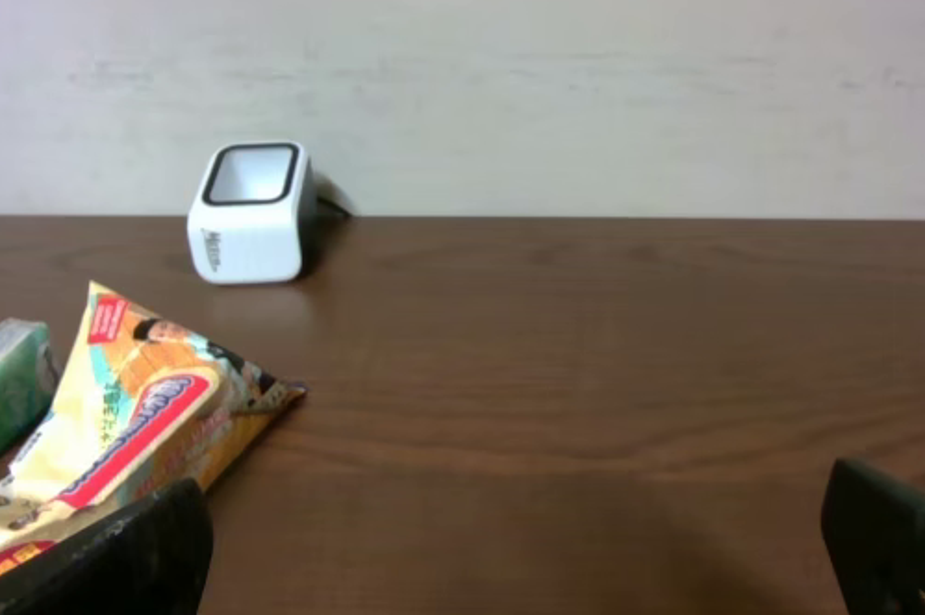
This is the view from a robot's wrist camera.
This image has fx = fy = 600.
Query: Is the cream snack packet at (165, 402) to the gripper's left or to its right?
Result: Aligning the TCP with the cream snack packet at (165, 402) requires a shift to the left.
Query: Tell me whether the jaws would still fall short of the cream snack packet at (165, 402) once pushed 38 centimetres along their axis. (yes/no)
Result: No
